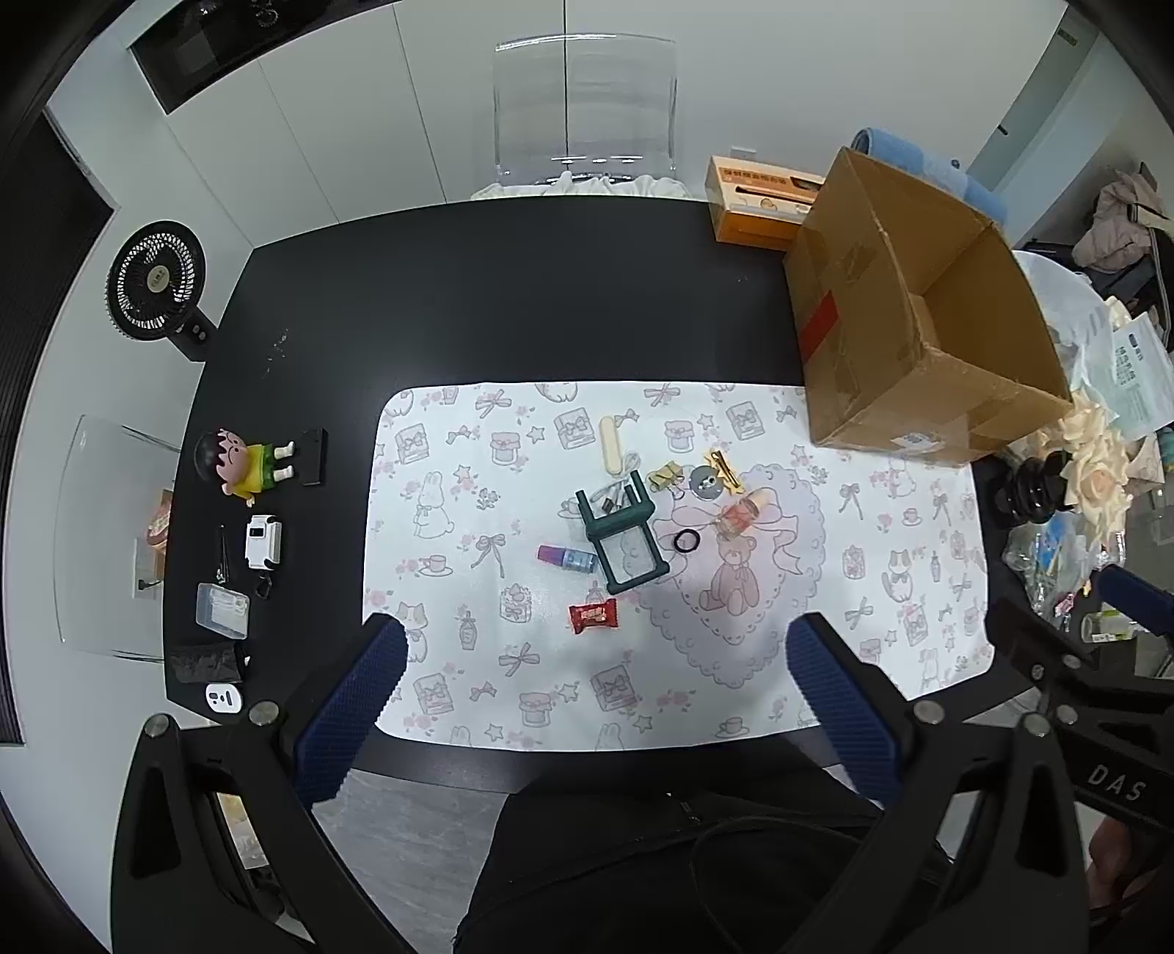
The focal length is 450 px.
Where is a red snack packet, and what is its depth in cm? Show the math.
Pixel: (596, 614)
Opposite edges: (571, 619), (616, 612)
Apparent size = √((616 - 571)² + (619 - 612)²) = 46 px
Real size ≈ 4.5 cm
Distance from the camera = focal length × real size / apparent size = 450 × 4.5 / 46 = 44.0 cm
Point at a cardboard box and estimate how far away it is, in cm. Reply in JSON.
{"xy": [760, 203], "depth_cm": 50.1}
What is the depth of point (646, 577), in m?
0.432
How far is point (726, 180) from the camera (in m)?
0.510
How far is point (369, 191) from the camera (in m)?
1.139
